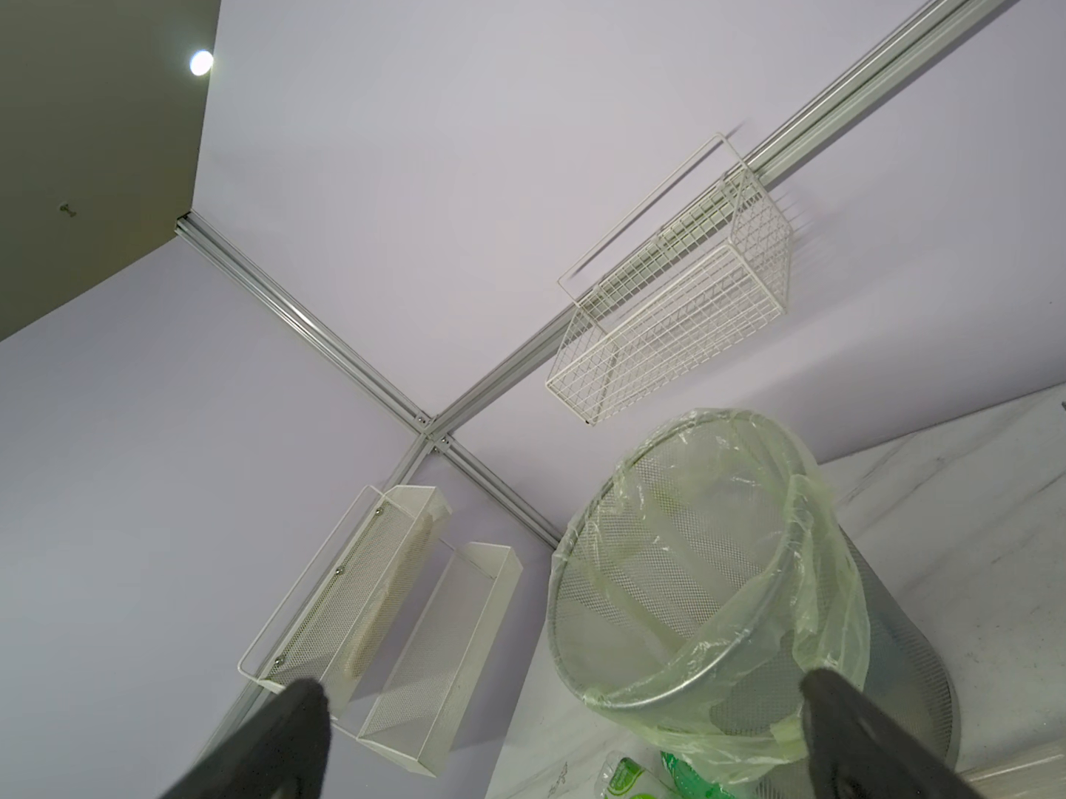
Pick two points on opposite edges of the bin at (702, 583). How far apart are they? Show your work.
Real size ≈ 19.9 cm
Edge pixels: (611, 719), (863, 560)
Size in the image = sqrt((863 - 611)^2 + (719 - 560)^2) = 298 px
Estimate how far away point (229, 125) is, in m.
0.707
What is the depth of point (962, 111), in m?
0.439
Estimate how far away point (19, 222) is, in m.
2.101
